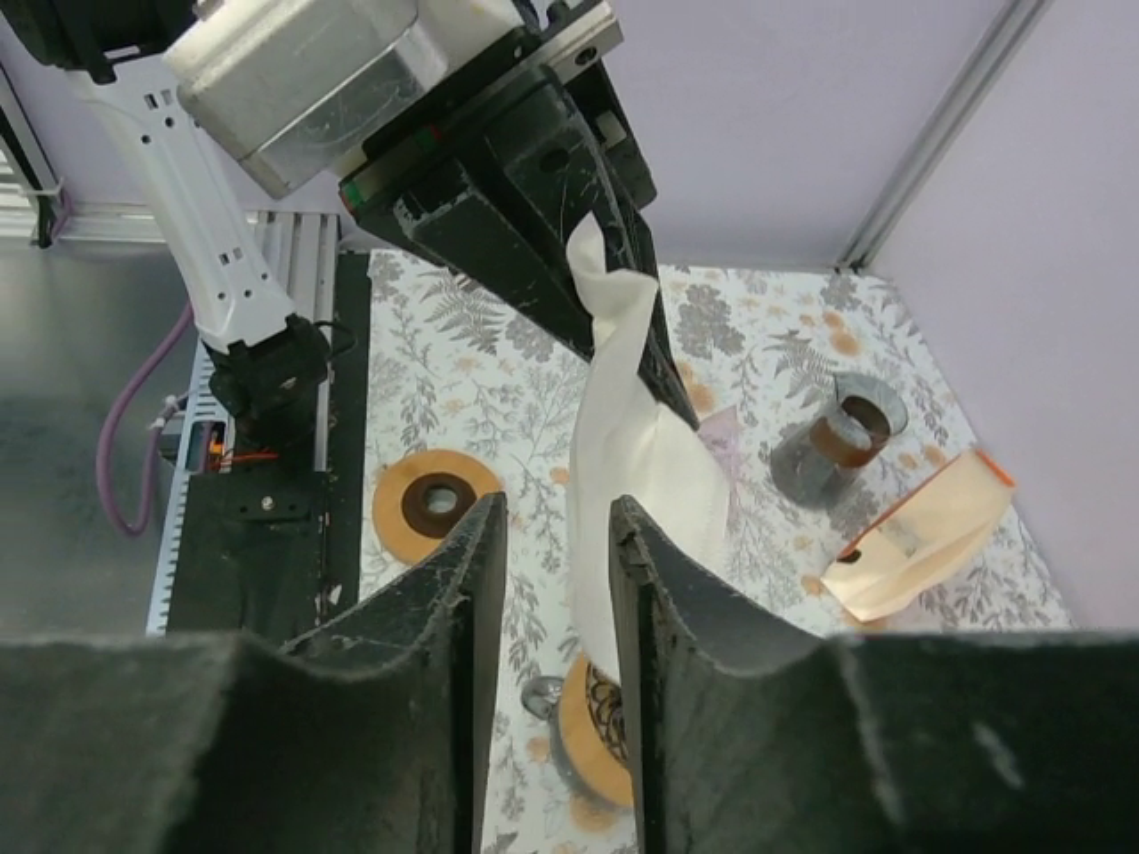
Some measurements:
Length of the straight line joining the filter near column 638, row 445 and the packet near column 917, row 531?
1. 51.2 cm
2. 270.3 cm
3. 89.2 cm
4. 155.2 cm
1
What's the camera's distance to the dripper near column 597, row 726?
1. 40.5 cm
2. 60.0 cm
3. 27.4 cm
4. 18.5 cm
1
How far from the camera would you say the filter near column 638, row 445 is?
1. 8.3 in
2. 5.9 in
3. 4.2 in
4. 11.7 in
1
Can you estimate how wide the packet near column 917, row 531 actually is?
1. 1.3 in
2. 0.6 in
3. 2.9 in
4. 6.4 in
3
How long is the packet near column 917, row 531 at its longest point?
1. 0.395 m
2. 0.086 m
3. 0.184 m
3
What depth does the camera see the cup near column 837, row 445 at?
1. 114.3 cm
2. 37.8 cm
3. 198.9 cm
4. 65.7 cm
4
